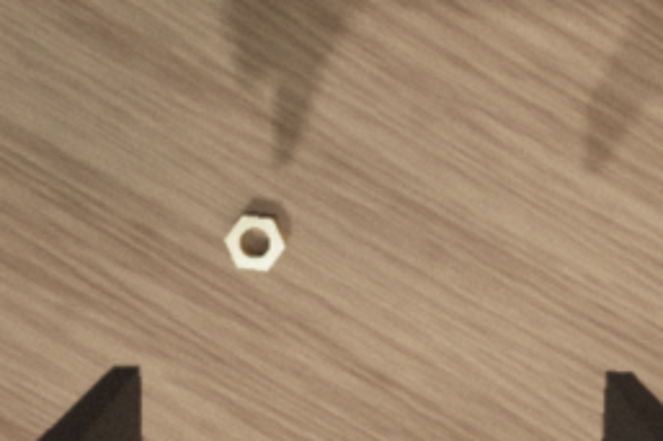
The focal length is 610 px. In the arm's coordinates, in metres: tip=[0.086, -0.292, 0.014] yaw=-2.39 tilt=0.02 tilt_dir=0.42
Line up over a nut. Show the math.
Nut: pixel (246, 251)
Spot straight below the gripper: (379, 277)
Gap right in the picture ≈ -0.043 m
Gap up in the picture ≈ 0.008 m
Picture right, in the arm's axes = (cos(yaw), sin(yaw)) = (cos(-2.39), sin(-2.39)) = (-0.731, -0.683)
Picture up, in the arm's axes = (-sin(yaw), cos(yaw)) = (0.683, -0.731)
Move = gap right × picture right + gap up × picture up = -0.043 × (-0.731, -0.683) + 0.008 × (0.683, -0.731) = (0.037, 0.024) m
Goal = tip + move = (0.086, -0.292) + (0.037, 0.024) = (0.123, -0.268) m
Length of the move = √(0.037² + 0.024²) = 0.044 m
Lined up already (within 0.02 m)? 0.044 ≥ 0.02, so no
